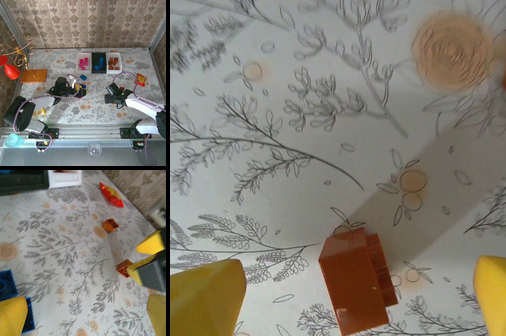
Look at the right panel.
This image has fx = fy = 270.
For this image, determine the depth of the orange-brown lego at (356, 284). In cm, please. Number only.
10.2
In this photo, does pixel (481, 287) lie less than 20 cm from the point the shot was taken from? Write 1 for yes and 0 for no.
1
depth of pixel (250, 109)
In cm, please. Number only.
13.5
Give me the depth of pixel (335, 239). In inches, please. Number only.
4.9
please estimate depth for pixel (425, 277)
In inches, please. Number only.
5.2
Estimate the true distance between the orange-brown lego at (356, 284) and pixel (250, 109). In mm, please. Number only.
93
